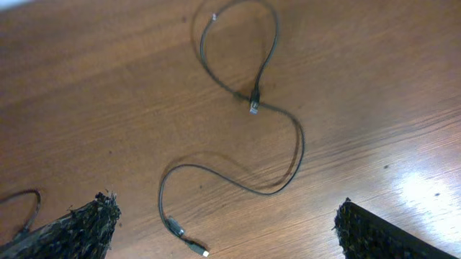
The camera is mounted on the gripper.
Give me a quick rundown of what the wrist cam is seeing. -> A thin dark cable with small connectors lies in loose curves on a brown, wood-look surface. Dark gripper fingers poke in at the bottom left and bottom right corners, and part of another dark item shows at the left edge. Bright light reflects off the surface on the right.
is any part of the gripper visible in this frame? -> Yes, at the bottom corners.
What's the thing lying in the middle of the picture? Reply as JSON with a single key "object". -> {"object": "thin dark cable"}
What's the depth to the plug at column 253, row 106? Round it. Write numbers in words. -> Thirty-seven centimetres.
